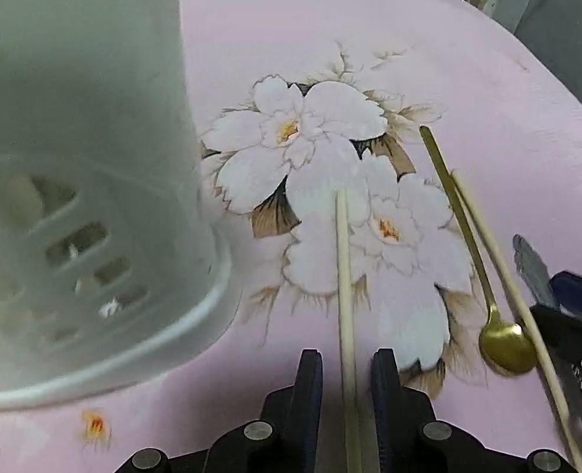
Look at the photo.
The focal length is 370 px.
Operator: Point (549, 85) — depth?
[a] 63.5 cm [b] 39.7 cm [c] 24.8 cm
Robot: c
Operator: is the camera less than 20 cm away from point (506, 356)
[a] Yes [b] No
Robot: a
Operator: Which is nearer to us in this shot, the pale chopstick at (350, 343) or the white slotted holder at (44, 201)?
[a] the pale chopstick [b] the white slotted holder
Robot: b
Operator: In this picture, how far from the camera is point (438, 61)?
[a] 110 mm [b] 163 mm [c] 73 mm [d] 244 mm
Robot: d
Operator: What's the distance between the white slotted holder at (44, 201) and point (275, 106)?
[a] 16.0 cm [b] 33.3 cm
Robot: a
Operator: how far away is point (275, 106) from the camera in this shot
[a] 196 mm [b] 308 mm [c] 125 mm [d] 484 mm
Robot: a
